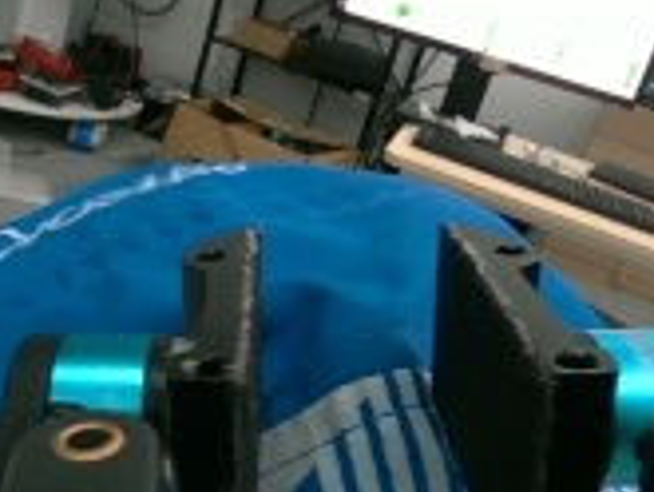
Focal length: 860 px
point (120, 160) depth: 3.1m
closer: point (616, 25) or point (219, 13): point (616, 25)
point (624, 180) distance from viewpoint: 1.8m
